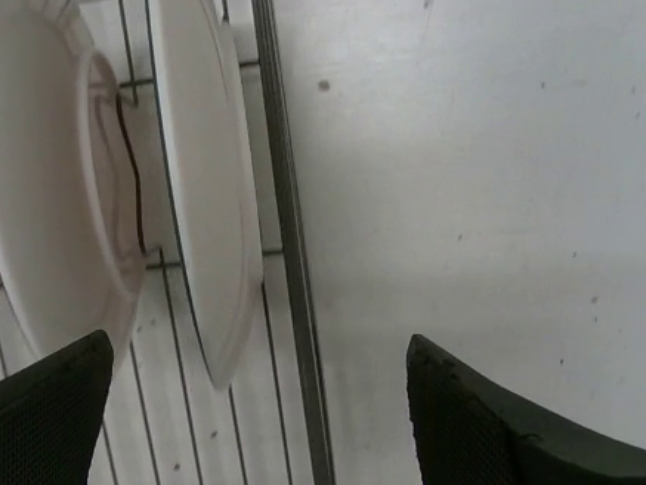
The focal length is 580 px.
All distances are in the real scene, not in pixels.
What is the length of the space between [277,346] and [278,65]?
175mm

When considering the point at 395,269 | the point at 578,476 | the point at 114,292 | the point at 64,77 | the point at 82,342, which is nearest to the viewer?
the point at 578,476

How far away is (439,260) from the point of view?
14.28 inches

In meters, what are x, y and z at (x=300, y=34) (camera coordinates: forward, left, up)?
(0.350, 0.014, 0.122)

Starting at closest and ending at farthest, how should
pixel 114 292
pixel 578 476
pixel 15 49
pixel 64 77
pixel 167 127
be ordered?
pixel 578 476 < pixel 167 127 < pixel 15 49 < pixel 64 77 < pixel 114 292

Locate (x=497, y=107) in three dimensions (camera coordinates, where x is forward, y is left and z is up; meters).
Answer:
(0.349, -0.101, 0.078)

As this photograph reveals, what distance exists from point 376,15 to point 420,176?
96mm

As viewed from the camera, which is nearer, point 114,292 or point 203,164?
point 203,164

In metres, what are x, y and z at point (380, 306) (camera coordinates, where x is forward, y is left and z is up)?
(0.369, -0.036, -0.041)

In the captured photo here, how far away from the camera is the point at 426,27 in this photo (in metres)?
0.346

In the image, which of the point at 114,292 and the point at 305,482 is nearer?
the point at 114,292

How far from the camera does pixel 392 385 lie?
375 mm

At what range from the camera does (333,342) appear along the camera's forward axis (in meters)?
0.373

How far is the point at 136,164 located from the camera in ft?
1.180

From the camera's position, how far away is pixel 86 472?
4.80 inches

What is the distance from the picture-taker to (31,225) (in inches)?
7.16

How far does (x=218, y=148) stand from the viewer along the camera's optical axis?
19.0cm

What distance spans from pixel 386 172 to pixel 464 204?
0.167 feet

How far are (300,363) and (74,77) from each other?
22.6cm

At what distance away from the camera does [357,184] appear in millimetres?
360

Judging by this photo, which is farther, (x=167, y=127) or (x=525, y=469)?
(x=167, y=127)

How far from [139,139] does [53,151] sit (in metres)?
0.167

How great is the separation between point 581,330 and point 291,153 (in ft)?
0.681
